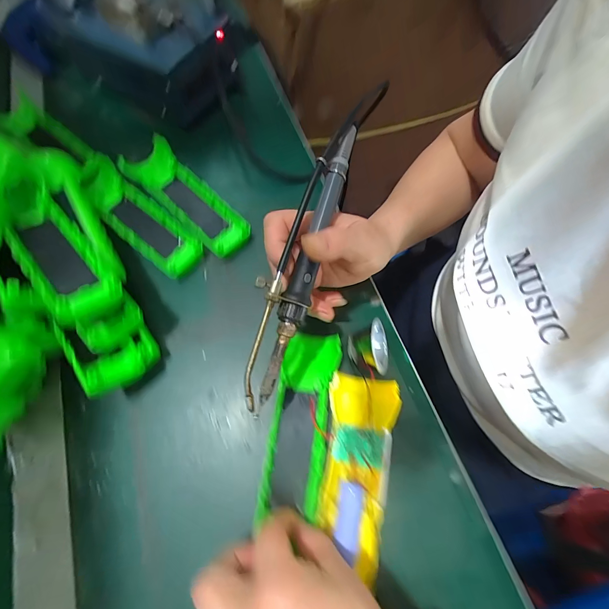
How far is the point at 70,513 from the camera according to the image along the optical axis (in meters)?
0.241

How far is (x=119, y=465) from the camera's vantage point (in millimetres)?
256

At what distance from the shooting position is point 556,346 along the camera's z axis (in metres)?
0.189

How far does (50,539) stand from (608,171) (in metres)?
0.437

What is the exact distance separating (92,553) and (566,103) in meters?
0.439

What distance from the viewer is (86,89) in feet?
1.436

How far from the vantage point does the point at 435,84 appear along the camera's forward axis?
2.294ft

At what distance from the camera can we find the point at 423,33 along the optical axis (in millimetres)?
587

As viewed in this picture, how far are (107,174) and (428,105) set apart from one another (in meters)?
0.723

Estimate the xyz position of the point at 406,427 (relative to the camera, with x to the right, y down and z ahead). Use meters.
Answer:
(0.086, 0.103, 0.262)

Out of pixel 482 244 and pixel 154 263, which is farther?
pixel 154 263

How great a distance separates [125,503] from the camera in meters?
0.248

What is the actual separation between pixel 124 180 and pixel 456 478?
426mm

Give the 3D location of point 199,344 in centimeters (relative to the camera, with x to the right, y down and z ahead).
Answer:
(-9.9, 3.7, 29.3)

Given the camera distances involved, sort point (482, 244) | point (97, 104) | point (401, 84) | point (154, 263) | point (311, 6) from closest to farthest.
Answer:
point (482, 244)
point (154, 263)
point (97, 104)
point (311, 6)
point (401, 84)

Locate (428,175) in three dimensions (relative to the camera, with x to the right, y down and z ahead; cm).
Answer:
(12.9, -13.4, 32.4)

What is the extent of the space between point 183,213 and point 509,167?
0.940 feet

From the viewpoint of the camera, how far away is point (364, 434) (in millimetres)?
235

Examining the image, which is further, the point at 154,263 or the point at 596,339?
the point at 154,263

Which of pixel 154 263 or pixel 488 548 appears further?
pixel 154 263

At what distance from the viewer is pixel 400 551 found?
0.230 metres

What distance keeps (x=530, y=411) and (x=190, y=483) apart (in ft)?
0.869

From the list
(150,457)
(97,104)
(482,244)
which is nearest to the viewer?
(482,244)
